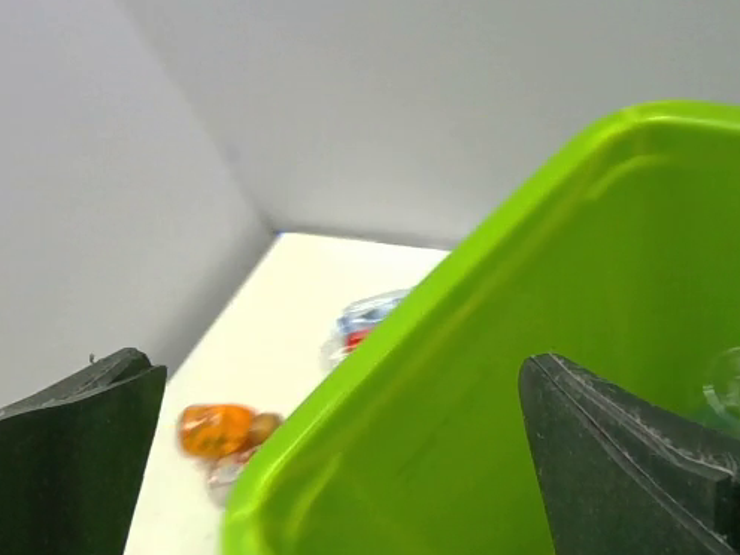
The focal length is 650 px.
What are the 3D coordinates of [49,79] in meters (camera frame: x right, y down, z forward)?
(-0.384, -0.237, 0.764)

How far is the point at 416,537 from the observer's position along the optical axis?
1.033 ft

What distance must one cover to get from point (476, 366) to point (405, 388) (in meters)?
0.044

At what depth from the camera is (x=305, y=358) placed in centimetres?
84.5

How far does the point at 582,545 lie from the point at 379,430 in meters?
0.176

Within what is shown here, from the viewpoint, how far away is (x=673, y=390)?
0.413 m

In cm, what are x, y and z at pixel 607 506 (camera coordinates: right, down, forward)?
(3.7, 3.6, 10.2)

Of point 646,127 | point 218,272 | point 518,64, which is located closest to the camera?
point 646,127

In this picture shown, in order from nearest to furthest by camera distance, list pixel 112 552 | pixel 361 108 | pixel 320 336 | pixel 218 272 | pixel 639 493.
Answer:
pixel 639 493 → pixel 112 552 → pixel 361 108 → pixel 320 336 → pixel 218 272

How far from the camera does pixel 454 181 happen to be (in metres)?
0.788

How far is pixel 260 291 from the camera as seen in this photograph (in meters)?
0.981

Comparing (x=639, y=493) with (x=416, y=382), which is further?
(x=416, y=382)

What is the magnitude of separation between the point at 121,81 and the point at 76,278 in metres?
0.264

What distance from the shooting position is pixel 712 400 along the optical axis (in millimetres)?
341

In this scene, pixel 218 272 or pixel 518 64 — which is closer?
pixel 518 64

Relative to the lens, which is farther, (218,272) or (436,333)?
(218,272)

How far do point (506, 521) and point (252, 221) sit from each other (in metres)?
0.786

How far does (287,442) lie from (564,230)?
0.170 m

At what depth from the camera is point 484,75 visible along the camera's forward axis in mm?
653

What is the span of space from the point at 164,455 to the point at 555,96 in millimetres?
626

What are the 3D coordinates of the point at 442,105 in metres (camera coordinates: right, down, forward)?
(0.078, -0.187, 0.708)

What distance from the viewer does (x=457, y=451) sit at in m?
0.319

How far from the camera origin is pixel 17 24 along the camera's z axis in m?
0.725
